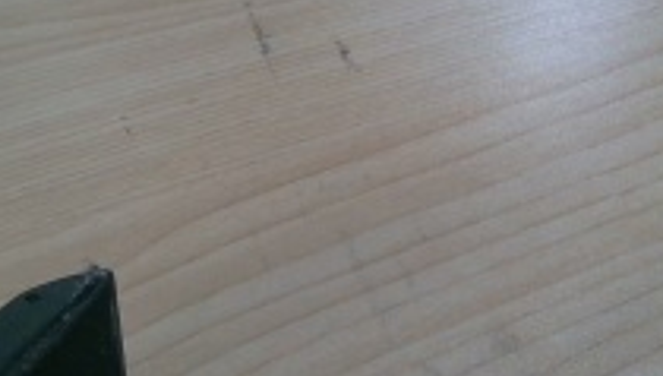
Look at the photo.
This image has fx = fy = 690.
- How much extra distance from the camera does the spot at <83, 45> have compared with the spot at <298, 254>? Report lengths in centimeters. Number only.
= 6.6
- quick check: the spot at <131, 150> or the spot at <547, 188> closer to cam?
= spot at <547, 188>
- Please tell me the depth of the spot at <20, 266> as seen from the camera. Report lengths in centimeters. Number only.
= 16.4
